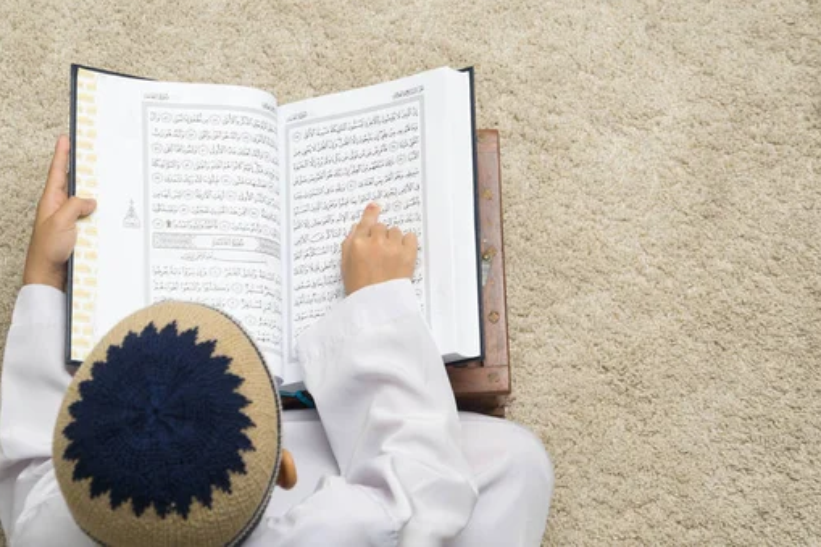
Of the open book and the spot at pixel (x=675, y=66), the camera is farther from the spot at pixel (x=675, y=66).
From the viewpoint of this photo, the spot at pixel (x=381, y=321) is 109.7cm away.
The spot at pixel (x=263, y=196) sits 114.6cm from the camera.
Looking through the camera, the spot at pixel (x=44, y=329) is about 111.4cm away.
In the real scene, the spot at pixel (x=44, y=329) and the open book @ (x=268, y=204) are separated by 20.8cm, point to point.
